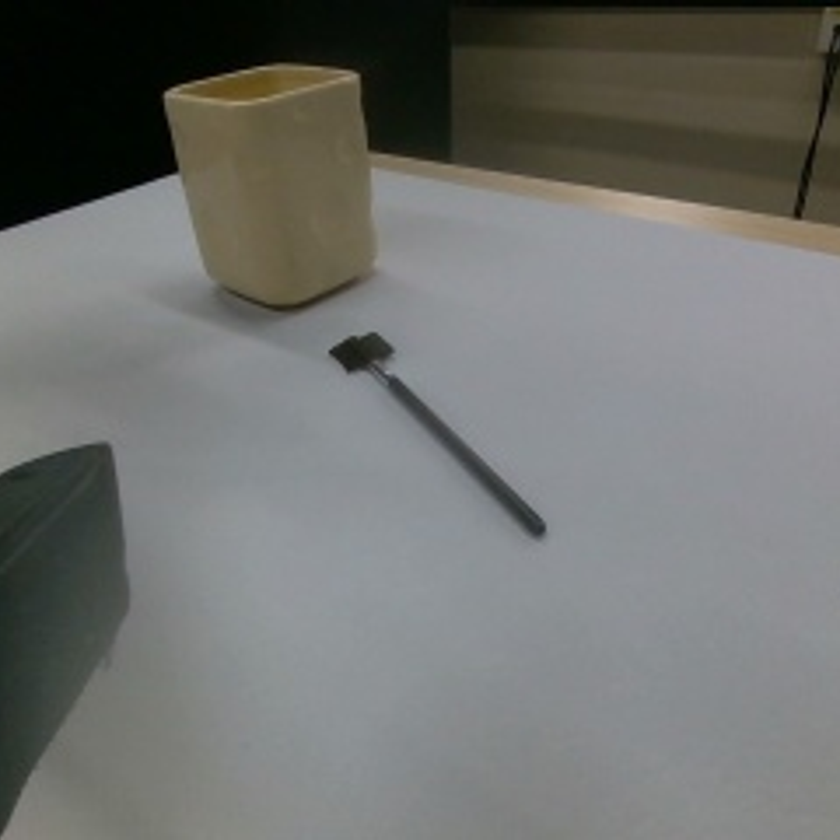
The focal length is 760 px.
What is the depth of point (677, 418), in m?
0.30
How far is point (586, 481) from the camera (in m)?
0.28
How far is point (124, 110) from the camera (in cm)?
95.6
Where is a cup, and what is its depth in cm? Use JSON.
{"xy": [267, 120], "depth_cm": 35.8}
